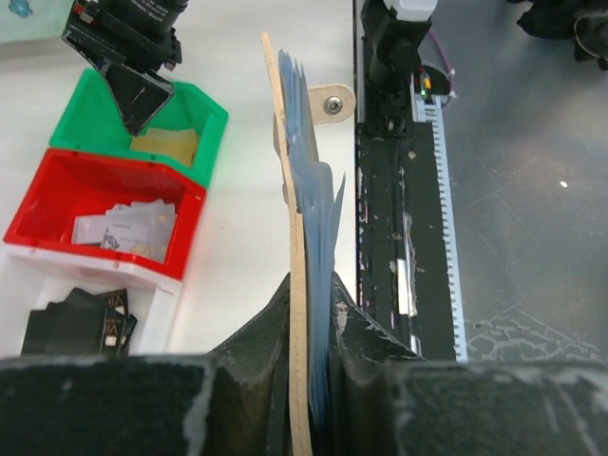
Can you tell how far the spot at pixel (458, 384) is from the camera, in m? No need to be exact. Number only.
0.03
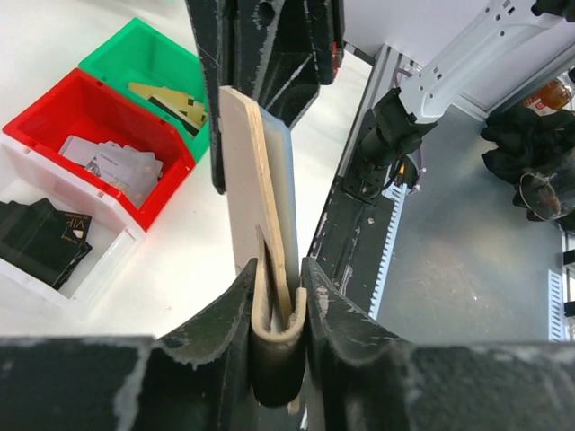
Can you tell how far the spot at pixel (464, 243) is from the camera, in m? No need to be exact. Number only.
0.70
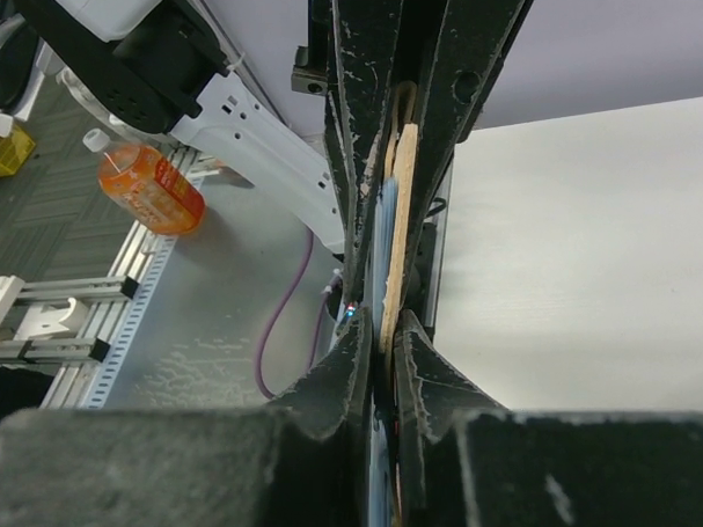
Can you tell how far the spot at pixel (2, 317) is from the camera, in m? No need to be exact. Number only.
0.89
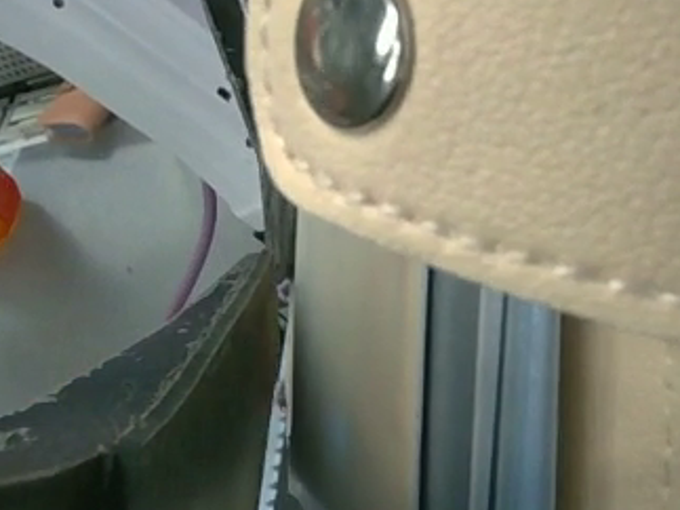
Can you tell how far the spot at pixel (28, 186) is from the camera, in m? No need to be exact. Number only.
0.86
